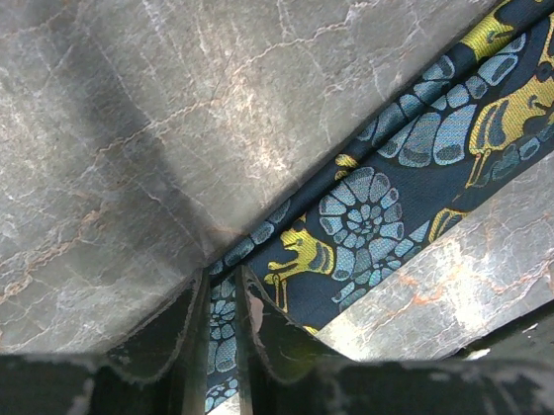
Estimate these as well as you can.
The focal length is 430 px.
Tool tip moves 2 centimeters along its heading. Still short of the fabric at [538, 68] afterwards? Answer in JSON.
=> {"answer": true}
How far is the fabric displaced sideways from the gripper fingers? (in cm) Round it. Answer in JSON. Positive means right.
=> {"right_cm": 11}
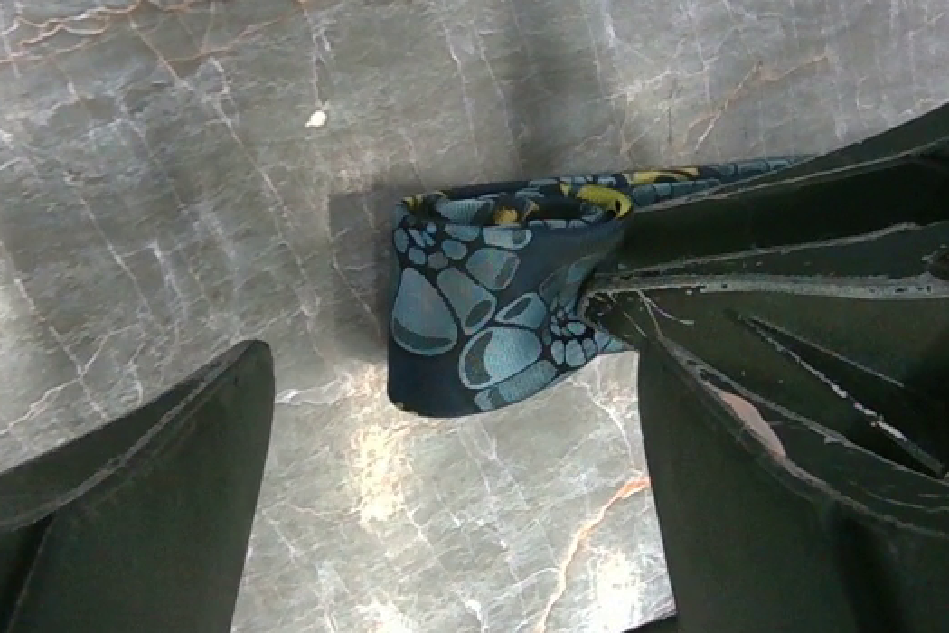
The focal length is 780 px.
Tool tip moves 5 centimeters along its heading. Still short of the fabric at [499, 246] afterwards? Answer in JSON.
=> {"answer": false}
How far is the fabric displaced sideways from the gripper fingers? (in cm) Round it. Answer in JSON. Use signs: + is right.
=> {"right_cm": 1}
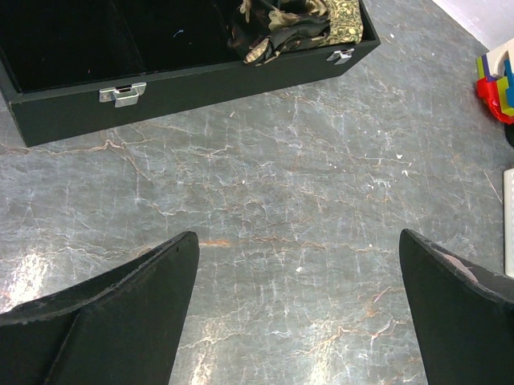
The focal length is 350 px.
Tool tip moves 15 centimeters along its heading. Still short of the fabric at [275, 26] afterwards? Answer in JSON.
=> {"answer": true}
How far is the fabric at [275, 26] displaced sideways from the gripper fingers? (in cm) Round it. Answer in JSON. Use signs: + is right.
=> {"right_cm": -2}
